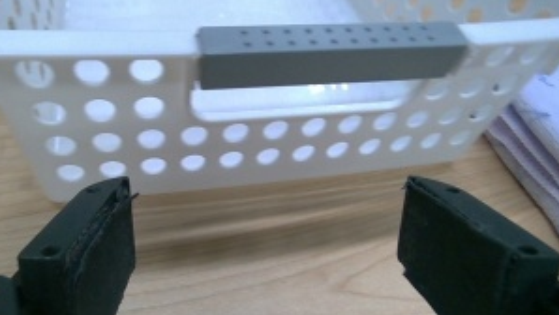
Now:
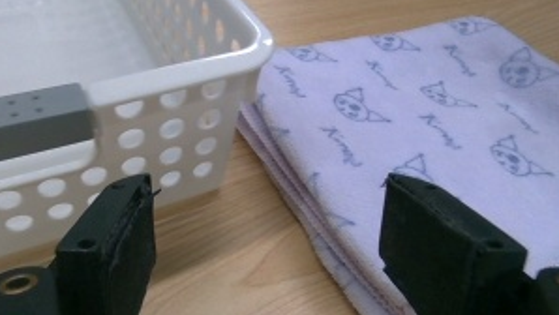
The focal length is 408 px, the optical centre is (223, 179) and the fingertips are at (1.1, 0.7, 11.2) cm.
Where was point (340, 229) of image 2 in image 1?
out of view
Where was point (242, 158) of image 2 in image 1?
[478, 137]
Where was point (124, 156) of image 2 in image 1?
[418, 107]
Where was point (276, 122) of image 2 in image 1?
[532, 105]
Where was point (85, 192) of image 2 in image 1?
[366, 135]
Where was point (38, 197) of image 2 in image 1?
[334, 131]
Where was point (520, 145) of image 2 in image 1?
out of view
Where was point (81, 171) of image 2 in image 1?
[381, 113]
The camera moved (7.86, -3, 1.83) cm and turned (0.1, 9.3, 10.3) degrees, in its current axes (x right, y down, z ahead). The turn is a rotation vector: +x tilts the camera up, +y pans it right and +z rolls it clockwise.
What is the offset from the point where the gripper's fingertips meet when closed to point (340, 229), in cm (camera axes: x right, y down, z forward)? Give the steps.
Match in image 1: out of view, so can't triangulate
Estimated depth ≈ 15.7 cm
Right of the camera = (x − centre x) × depth / focal length = (340 − 223) × 15.7 / 408 = 4.5 cm
Down from the camera = (y − centre y) × depth / focal length = (229 − 179) × 15.7 / 408 = 1.9 cm
From the fingertips = (right, down, depth) − fingertips = (4.5, 1.9, 15.7) − (1.1, 0.7, 11.2) = (3.4, 1.2, 4.5) cm
Between the fingers? no
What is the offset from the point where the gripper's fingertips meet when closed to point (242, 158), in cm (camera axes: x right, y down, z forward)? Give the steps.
Match in image 1: (478, 137)
Lens distortion: small
Without the rotation = (478, 137) rotated by (-0.1, -9.3, -10.3) degrees = (384, 105)
Parallax in x = 384 − 242 = 142 px
Pixels from centre = 384 − 223 = 161 px
Depth = (focal length × move right − pixels from centre × move ahead) / parallax = (408 × 7.86 − 161 × 1.83) / 142 = (3206.88 − 294.63) / 142 = 2912.25 / 142 = 20.5 cm
Right of the camera = (x − centre x) × depth / focal length = (242 − 223) × 20.5 / 408 = 1.0 cm
Down from the camera = (y − centre y) × depth / focal length = (158 − 179) × 20.5 / 408 = -1.1 cm
From the fingertips = (right, down, depth) − fingertips = (1.0, -1.1, 20.5) − (1.1, 0.7, 11.2) = (-0.1, -1.8, 9.3) cm
Between the fingers? no
